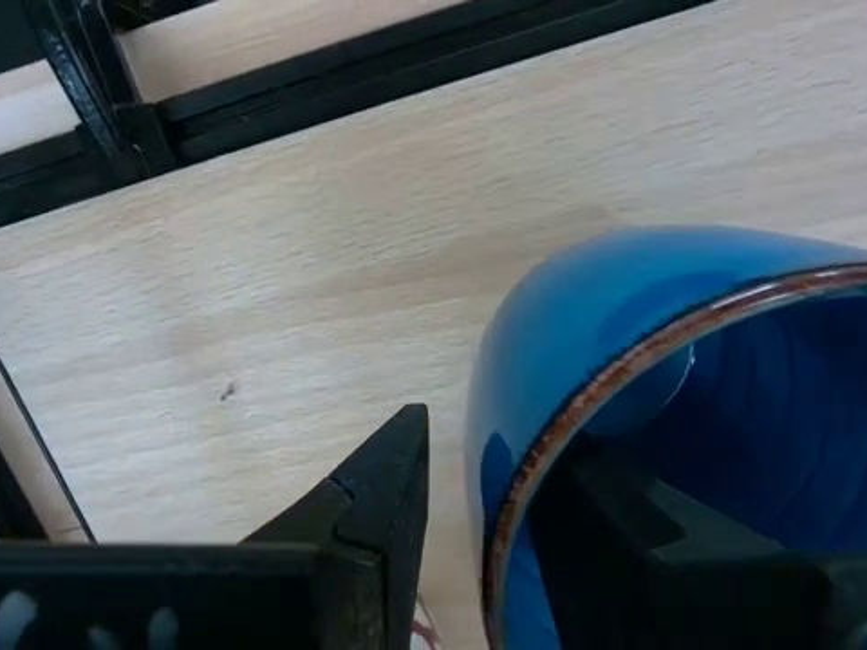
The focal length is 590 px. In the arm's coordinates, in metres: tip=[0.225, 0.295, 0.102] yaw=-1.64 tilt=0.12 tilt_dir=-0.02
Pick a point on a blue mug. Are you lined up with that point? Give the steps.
Blue mug: pixel (699, 363)
Going straight down, the gripper lands at: (465, 344)
Error right in the picture: about 0.065 m
Error up in the picture: about -0.002 m
Picture right, in the arm's axes = (cos(yaw), sin(yaw)) = (cos(-1.64), sin(-1.64)) = (-0.069, -0.998)
Picture up, in the arm's axes = (-sin(yaw), cos(yaw)) = (0.998, -0.069)
Move = error right * picture right + error up * picture up = 0.065 * (-0.069, -0.998) + (-0.002) * (0.998, -0.069) = (-0.006, -0.065) m
Target = tip + move = (0.225, 0.295) + (-0.006, -0.065) = (0.219, 0.230) m
Length of the move = sqrt((-0.006)^2 + (-0.065)^2) = 0.065 m
Lined up (within 0.02 m)? 0.065 >= 0.02, so no
